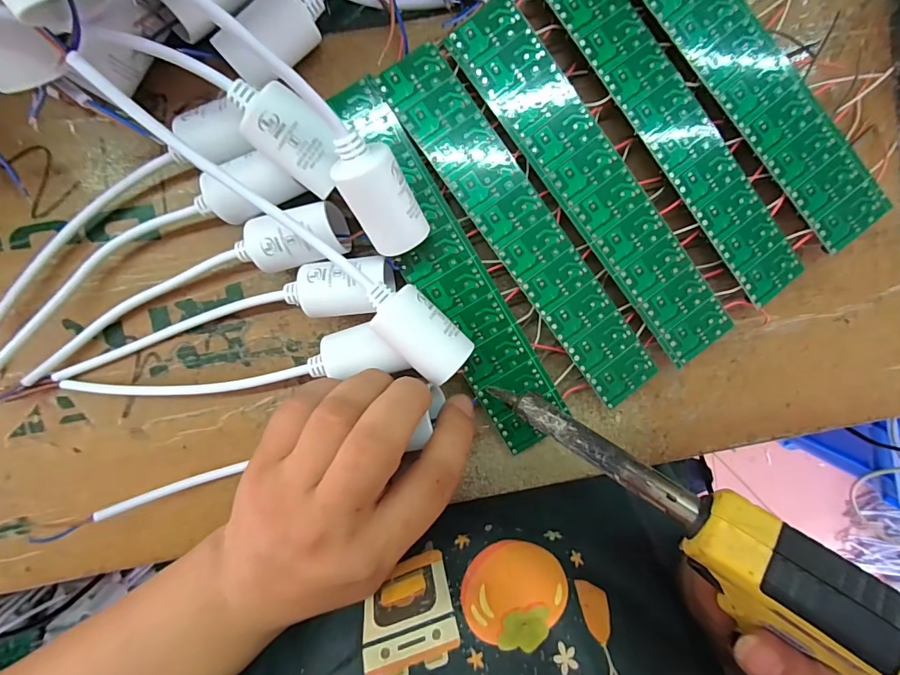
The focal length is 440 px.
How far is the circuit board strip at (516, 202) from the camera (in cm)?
22.3
